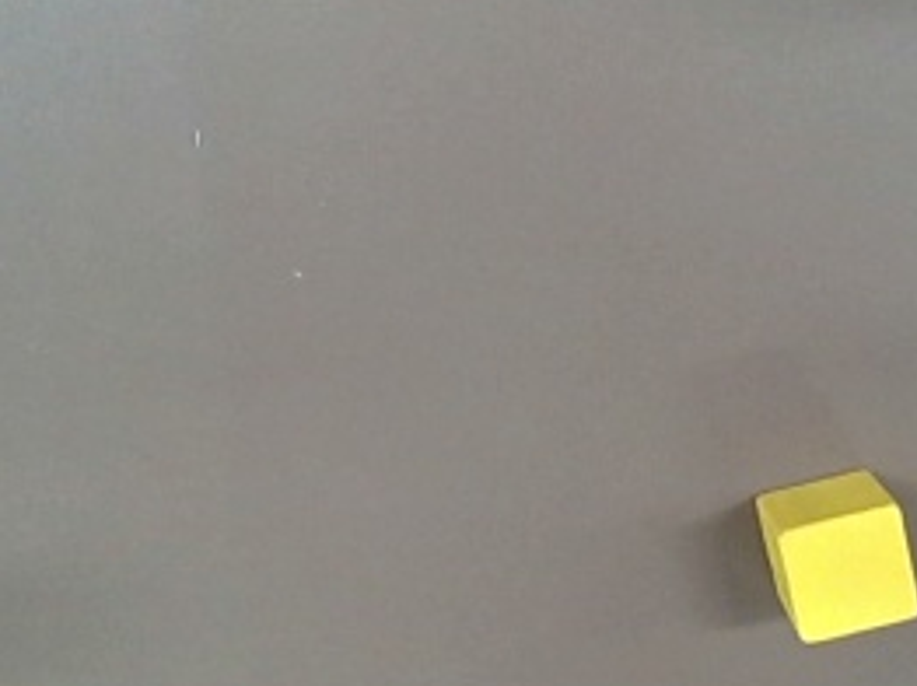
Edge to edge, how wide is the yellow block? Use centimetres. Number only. 5.2
